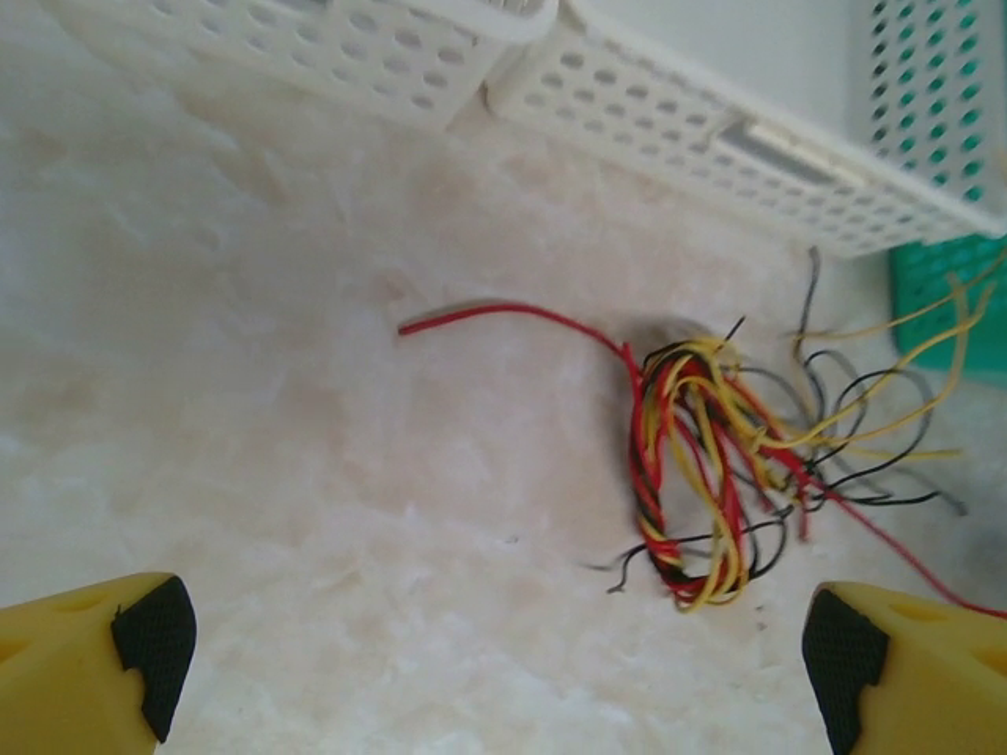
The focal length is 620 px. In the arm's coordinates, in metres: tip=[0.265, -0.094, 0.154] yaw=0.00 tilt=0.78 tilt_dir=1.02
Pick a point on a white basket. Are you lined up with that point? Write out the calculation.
White basket: at (826, 145)
Going straight down, the gripper lands at: (312, 546)
Gap right in the image ≈ 0.169 m
Gap up in the image ≈ 0.154 m
Image right, in the arm's axes = (cos(yaw), sin(yaw)) = (cos(0.00), sin(0.00)) = (1.000, 0.000)
Image up, in the arm's axes = (-sin(yaw), cos(yaw)) = (0.000, 1.000)
Move = gap right × image right + gap up × image up = 0.169 × (1.000, 0.000) + 0.154 × (0.000, 1.000) = (0.169, 0.154) m
Target = tip + move = (0.265, -0.094) + (0.169, 0.154) = (0.434, 0.060) m
Distance to move = √(0.169² + 0.154²) = 0.229 m
Lined up (within 0.02 m)? 0.229 ≥ 0.02, so no
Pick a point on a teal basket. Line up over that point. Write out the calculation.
Teal basket: at (921, 266)
Going straight down, the gripper lands at: (312, 546)
Gap right in the image ≈ 0.328 m
Gap up in the image ≈ 0.152 m
Image right, in the arm's axes = (cos(yaw), sin(yaw)) = (cos(0.00), sin(0.00)) = (1.000, 0.000)
Image up, in the arm's axes = (-sin(yaw), cos(yaw)) = (0.000, 1.000)
Move = gap right × image right + gap up × image up = 0.328 × (1.000, 0.000) + 0.152 × (0.000, 1.000) = (0.328, 0.152) m
Target = tip + move = (0.265, -0.094) + (0.328, 0.152) = (0.593, 0.058) m
Distance to move = √(0.328² + 0.152²) = 0.362 m
Already lined up (within 0.02 m)? 0.362 ≥ 0.02, so no
